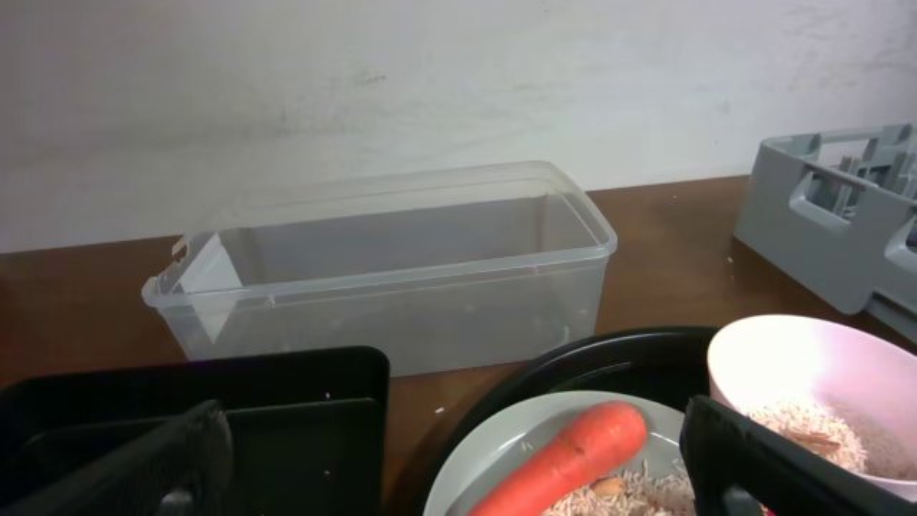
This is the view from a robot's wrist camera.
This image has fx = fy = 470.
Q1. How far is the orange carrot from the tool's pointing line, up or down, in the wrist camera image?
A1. 12.8 centimetres down

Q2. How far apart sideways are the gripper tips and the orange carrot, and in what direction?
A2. 7.6 centimetres right

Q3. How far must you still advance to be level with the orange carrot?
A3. approx. 11.3 centimetres

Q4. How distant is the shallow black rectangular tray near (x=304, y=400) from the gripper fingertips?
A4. approx. 27.1 centimetres

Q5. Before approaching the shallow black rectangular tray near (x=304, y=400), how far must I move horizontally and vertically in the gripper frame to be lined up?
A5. 11.2 centimetres left, then 16.5 centimetres down

